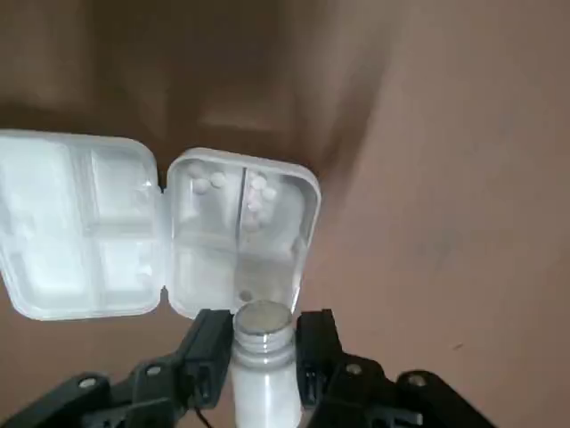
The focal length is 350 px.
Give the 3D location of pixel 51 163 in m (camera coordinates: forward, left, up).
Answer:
(0.151, 0.105, 0.024)

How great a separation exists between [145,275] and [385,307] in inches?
6.45

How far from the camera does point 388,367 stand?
0.292m

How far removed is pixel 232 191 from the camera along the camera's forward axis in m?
0.170

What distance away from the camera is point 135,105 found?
6.25 inches

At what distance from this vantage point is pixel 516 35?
154 millimetres

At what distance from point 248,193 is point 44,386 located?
24.8cm

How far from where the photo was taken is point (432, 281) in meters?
0.238

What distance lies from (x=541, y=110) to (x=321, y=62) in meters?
0.117

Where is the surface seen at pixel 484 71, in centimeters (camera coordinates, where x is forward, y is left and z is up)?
(16.1, -9.3, 6.9)

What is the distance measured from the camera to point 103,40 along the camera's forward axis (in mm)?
143

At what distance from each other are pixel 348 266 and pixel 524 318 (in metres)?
0.161

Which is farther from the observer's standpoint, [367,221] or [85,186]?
[367,221]

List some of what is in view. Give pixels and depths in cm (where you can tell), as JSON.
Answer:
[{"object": "small clear medicine bottle", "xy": [263, 374]}, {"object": "open medicine box", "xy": [236, 233], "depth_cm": 18.3}]

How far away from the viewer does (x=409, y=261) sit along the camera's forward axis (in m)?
0.226

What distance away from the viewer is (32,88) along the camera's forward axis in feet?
0.497

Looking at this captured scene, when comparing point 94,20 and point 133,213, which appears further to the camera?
point 133,213

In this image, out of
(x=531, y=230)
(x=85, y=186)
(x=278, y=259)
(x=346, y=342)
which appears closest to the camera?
(x=85, y=186)
